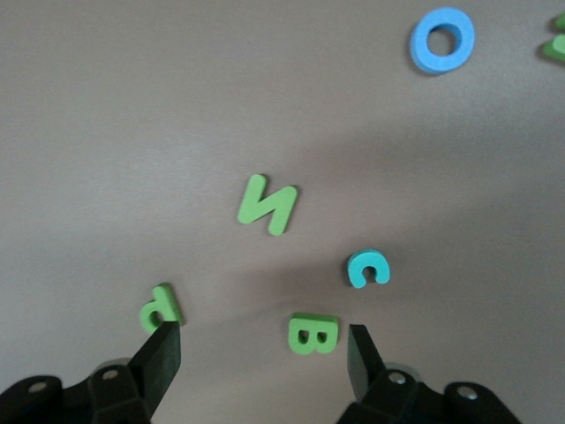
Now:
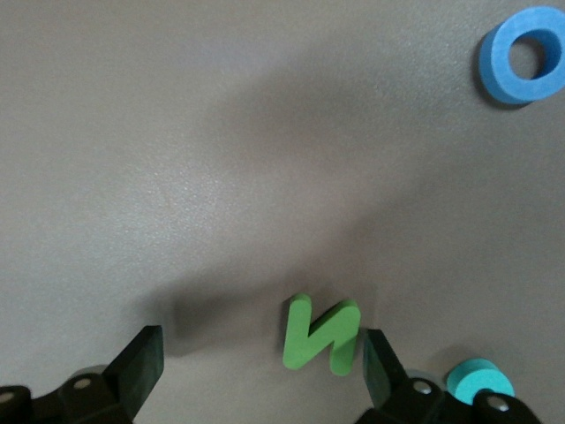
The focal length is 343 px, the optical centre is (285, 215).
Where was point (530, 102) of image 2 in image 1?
[443, 72]
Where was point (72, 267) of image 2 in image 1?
[110, 121]
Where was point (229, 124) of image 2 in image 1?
[237, 44]
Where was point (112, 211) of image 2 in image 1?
[146, 88]
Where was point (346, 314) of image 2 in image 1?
[287, 191]
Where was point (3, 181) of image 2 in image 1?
[78, 51]
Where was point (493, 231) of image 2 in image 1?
[402, 158]
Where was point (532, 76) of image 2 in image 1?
[447, 54]
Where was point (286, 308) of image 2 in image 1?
[248, 182]
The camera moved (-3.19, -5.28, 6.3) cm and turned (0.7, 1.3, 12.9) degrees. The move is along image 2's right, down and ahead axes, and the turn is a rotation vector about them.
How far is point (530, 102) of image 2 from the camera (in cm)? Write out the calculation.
In image 1: (443, 72)
Lens distortion: small
Corrected for the turn = (443, 72) rotated by (-0.7, -1.3, -12.9) degrees = (398, 48)
Shift in x = 398 − 530 = -132 px
Pixels from centre = 398 − 285 = 113 px
Depth = (focal length × move right − pixels from centre × move ahead) / shift = (343 × (-3.19) − 113 × 6.3) / (-132) = (-1094.17 − 711.9) / (-132) = -1806.07 / (-132) = 13.7 cm
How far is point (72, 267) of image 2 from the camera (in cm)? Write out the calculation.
In image 1: (110, 121)
Lens distortion: small
Corrected for the turn = (110, 121) rotated by (-0.7, -1.3, -12.9) degrees = (84, 167)
Shift in y = 167 − 267 = -100 px
Pixels from centre = 167 − 215 = -48 px
Depth = (focal length × move down − pixels from centre × move ahead) / shift = (343 × (-5.28) − (-48) × 6.3) / (-100) = (-1811.04 − (-302.4)) / (-100) = -1508.64 / (-100) = 15.1 cm
